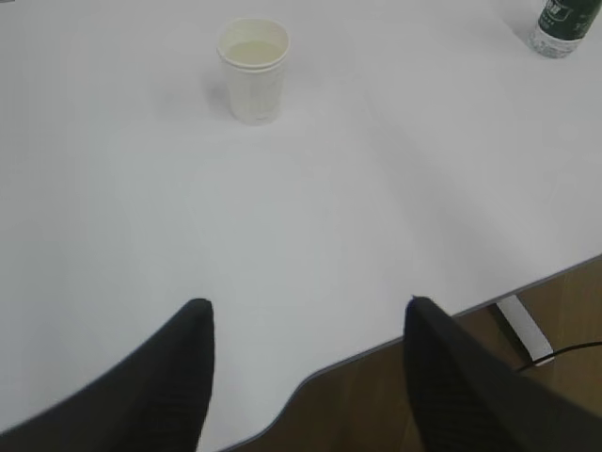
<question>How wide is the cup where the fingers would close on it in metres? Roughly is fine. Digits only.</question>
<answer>0.06</answer>
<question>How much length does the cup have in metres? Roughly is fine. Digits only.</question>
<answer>0.10</answer>
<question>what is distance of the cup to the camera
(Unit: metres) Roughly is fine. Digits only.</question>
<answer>0.43</answer>
